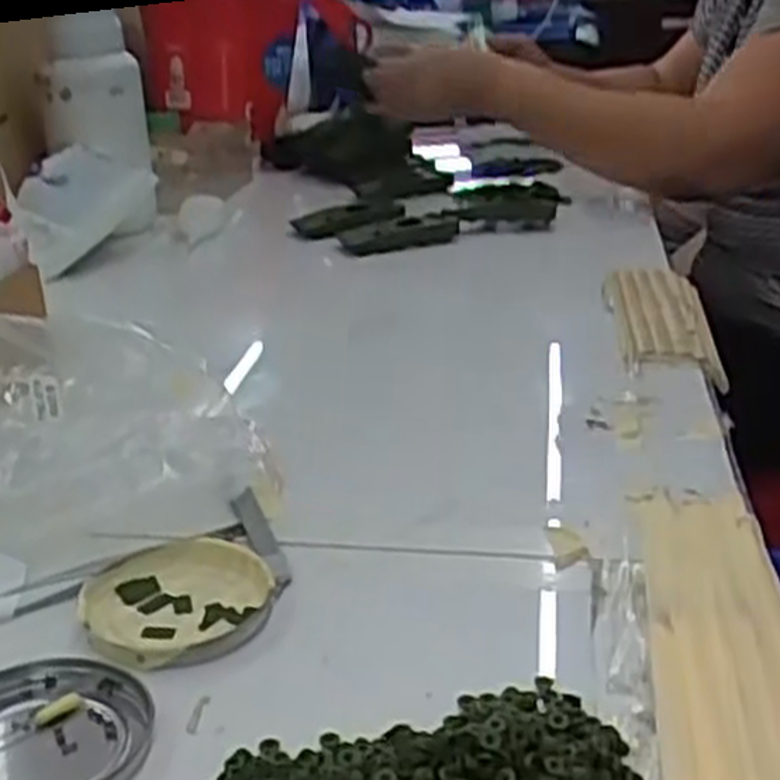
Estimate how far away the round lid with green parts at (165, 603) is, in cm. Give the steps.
Endpoints: (85, 632), (273, 576)
True size: about 8.2 cm
Size in the image = sqrt((273 - 85)^2 + (632 - 576)^2) = 196 px
Focal length: about 1130 px
Distance = focal length * true size / size in the image = 1130 * 8.2 / 196 = 47.3 cm
